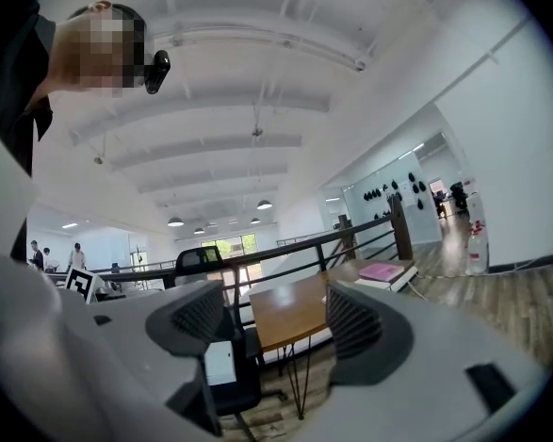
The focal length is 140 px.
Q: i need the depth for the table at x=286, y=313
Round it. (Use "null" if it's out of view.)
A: 0.6 m
